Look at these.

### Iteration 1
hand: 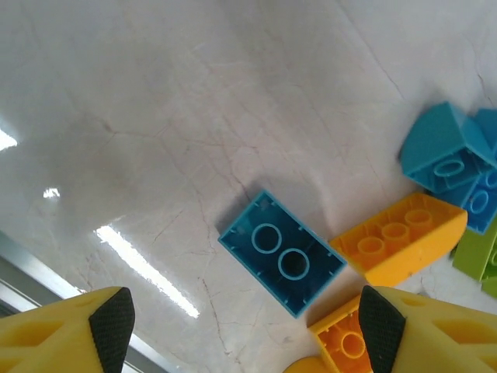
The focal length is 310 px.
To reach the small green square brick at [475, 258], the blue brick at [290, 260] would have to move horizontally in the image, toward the right.

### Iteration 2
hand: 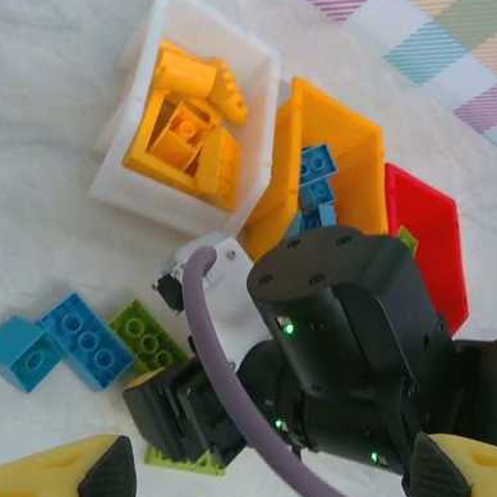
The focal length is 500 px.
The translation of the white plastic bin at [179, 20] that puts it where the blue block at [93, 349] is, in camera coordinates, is 5 centimetres to the left, 26 centimetres down and 7 centimetres back.
